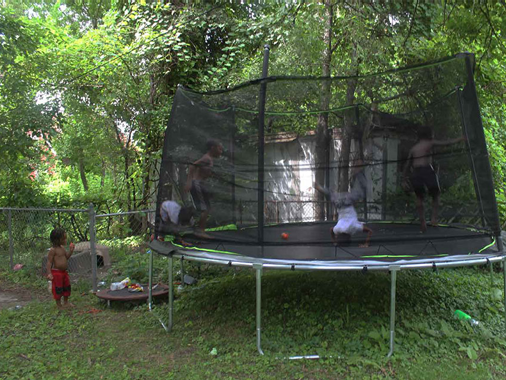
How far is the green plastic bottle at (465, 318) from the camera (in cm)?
370.3
